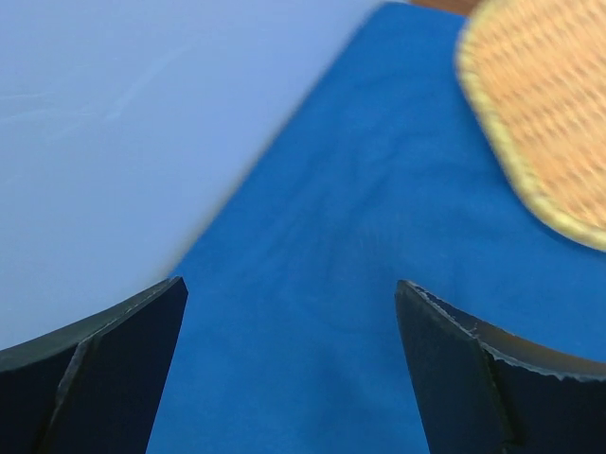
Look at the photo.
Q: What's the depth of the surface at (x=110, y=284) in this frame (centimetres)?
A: Looks like 31.7 centimetres.
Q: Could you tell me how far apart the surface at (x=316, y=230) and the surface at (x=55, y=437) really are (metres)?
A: 0.223 metres
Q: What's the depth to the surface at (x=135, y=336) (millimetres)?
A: Close to 107 millimetres.
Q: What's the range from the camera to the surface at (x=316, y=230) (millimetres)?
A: The depth is 285 millimetres.
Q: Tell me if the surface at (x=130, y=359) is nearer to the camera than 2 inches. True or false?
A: false
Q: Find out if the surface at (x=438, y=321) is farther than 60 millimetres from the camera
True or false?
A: true
